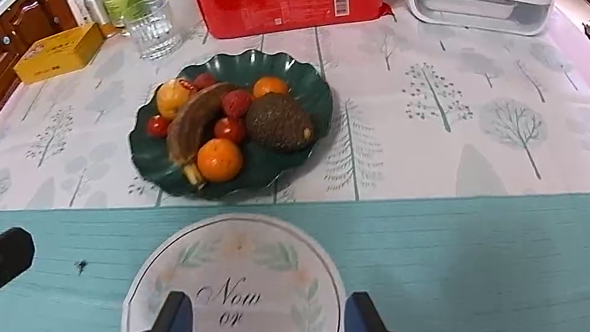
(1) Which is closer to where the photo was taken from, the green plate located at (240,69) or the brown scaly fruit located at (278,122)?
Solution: brown scaly fruit
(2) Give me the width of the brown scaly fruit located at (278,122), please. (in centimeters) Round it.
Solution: 7
